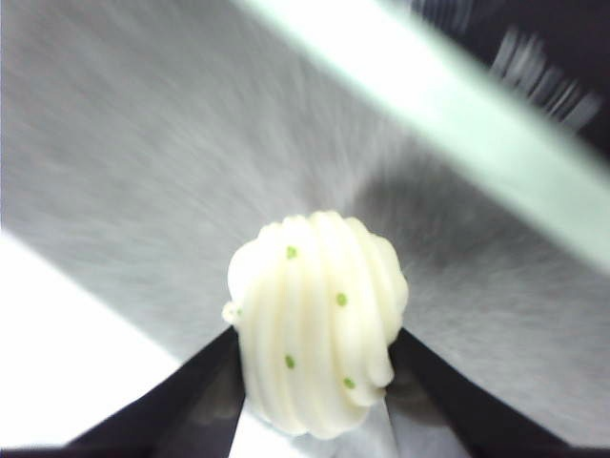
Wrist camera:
ok so the spot at x=126, y=48 and the ridged bun at x=314, y=320, which one is further away from the camera in this shot
The spot at x=126, y=48
From the camera's point of view, which is nearer: the spot at x=569, y=216 or the spot at x=85, y=142?
The spot at x=569, y=216
depth of the spot at x=437, y=69
Roughly is fine.
~5 inches
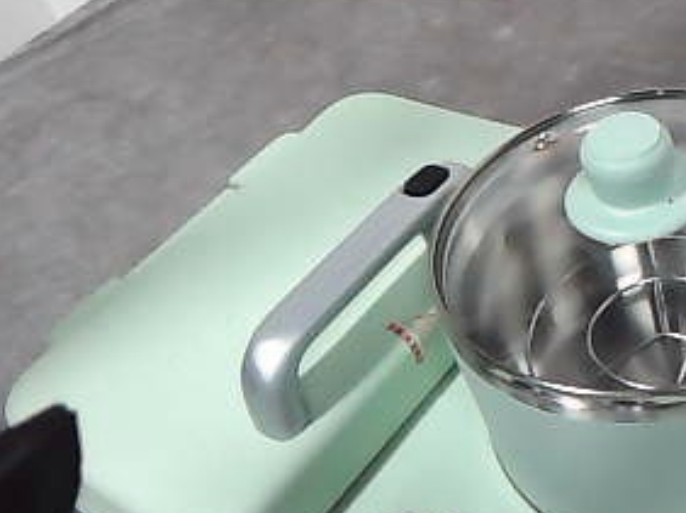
ok so the steamer at x=682, y=397 and the spot at x=310, y=159, which one is further away from the camera in this shot
The spot at x=310, y=159
From the camera's point of view, which is nearer: the spot at x=285, y=8 or the spot at x=599, y=312?
The spot at x=599, y=312
depth of the spot at x=183, y=52
Roughly is fine.
~36 inches
